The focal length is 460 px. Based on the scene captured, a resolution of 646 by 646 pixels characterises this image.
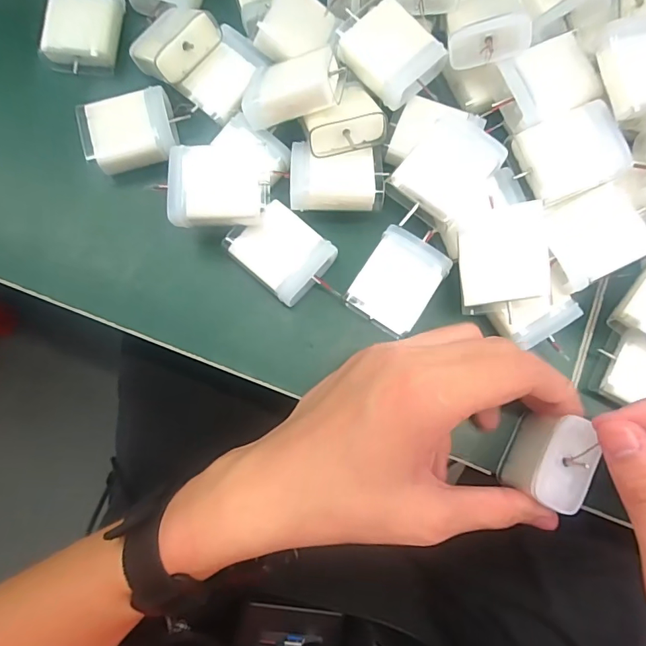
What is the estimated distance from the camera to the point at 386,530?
193mm

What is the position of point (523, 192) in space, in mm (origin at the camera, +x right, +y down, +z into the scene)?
(110, -72, 250)

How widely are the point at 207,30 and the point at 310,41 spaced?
5.7cm

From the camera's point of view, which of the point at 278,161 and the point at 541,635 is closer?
the point at 278,161

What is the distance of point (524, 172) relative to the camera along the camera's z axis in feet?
0.816

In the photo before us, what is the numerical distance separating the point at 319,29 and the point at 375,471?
0.795ft

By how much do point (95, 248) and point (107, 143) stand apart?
62 millimetres

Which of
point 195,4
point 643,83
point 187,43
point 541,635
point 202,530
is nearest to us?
point 202,530

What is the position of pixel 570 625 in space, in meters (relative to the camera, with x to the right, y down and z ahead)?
(0.188, 0.230, 0.346)

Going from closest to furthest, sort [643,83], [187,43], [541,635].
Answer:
[643,83] < [187,43] < [541,635]

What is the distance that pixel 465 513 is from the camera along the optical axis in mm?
205

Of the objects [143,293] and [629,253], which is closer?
[629,253]

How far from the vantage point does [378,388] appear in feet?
0.636

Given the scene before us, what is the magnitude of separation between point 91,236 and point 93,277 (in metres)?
0.026

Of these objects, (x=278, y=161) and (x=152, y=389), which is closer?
(x=278, y=161)

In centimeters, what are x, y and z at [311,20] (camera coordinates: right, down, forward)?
(-0.7, -17.3, 26.0)

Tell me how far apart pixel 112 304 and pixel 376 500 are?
0.592 feet

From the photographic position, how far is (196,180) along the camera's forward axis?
0.780ft

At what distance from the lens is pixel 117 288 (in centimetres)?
26.3

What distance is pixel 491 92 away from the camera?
0.262 m

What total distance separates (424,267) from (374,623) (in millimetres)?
246

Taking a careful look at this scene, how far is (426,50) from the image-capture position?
0.246 m

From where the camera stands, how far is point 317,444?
7.87 inches
